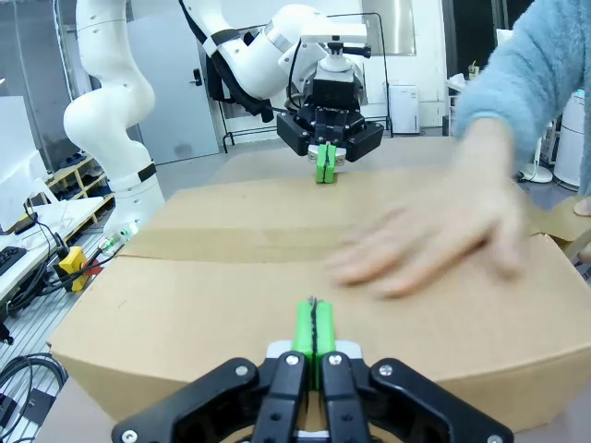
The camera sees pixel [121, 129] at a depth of 58 cm.
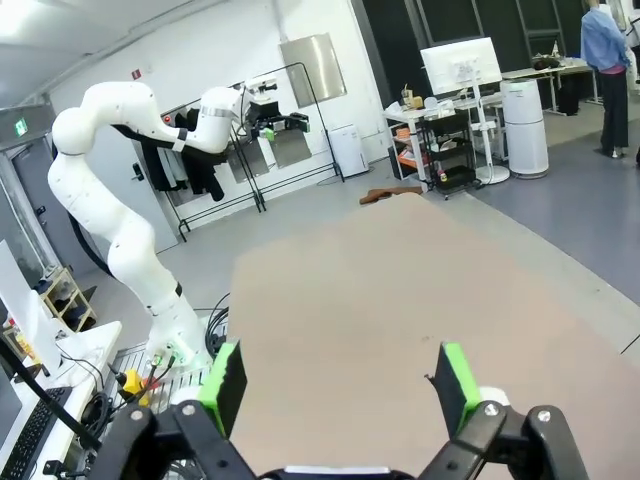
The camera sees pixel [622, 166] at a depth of 242 cm.
